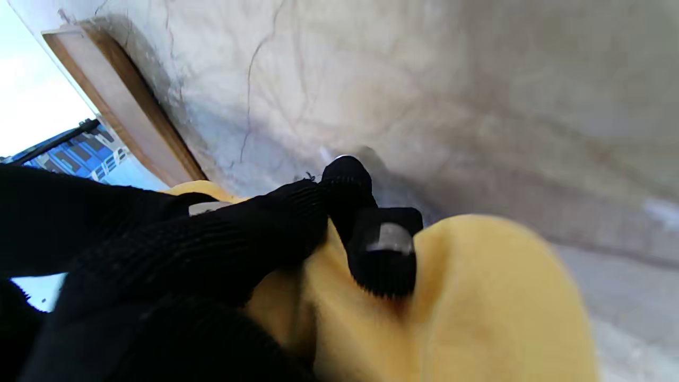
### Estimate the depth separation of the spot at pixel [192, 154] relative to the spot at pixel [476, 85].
21.4 cm

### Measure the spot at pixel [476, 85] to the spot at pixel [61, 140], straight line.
110.9 cm

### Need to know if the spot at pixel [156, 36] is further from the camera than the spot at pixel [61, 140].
No

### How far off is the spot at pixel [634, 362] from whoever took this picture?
8.3 cm

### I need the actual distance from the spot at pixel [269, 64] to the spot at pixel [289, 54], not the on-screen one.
1.5 cm

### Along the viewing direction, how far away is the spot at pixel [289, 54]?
10.0 cm

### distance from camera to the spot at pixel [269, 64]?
11.1 cm

